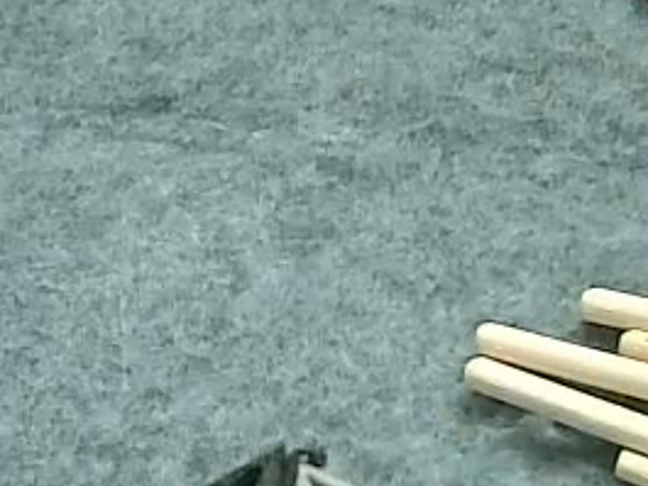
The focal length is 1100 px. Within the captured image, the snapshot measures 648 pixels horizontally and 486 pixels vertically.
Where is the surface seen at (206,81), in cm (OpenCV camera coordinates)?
(-2.4, -3.3, 22.7)

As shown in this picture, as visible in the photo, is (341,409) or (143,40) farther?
(143,40)

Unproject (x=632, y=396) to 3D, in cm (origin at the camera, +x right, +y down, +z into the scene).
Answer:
(4.9, 2.4, 17.3)

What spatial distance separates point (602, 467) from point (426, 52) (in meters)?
0.09

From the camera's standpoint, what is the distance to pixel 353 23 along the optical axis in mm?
224

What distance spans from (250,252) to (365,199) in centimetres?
2.3

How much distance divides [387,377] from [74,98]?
0.10 metres

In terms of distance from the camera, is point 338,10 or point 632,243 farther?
point 338,10

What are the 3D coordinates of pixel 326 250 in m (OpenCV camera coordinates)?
(0.000, 0.001, 0.200)

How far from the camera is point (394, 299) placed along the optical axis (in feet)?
0.63

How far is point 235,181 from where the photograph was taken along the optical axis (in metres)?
0.21

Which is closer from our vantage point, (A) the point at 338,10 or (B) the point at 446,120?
(B) the point at 446,120

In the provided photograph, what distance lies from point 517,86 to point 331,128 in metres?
0.04

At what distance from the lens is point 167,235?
0.21 meters

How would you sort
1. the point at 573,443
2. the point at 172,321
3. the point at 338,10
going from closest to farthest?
the point at 573,443
the point at 172,321
the point at 338,10

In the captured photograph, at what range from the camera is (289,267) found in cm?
20.0

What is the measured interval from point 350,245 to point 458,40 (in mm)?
48

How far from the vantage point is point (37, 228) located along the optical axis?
0.22 meters

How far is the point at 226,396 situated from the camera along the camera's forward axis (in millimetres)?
190

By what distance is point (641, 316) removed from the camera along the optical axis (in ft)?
0.57

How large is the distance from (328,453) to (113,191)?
0.07 m

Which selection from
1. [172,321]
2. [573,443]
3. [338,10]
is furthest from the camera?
[338,10]

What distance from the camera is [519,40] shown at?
0.21 metres
